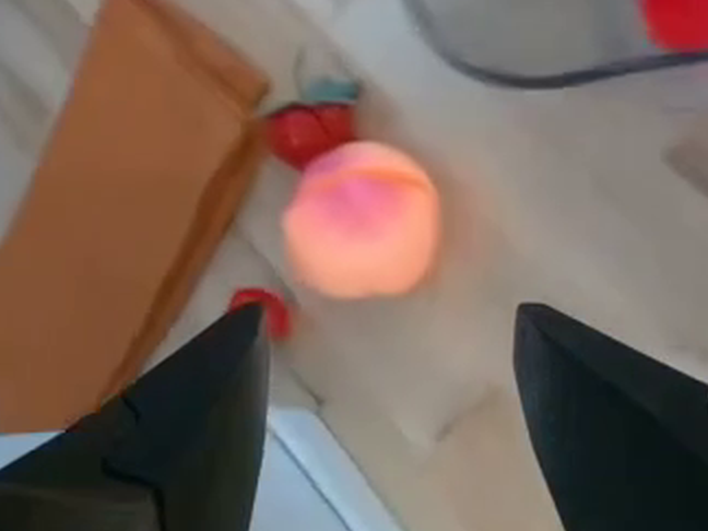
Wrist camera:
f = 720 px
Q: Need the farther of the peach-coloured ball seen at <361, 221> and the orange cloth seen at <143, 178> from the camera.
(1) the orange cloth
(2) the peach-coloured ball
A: 1
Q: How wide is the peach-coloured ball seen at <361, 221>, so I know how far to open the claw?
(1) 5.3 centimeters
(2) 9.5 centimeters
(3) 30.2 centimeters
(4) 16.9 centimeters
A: 1
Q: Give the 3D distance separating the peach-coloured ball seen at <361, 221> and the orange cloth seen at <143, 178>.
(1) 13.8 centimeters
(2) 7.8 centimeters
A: 1
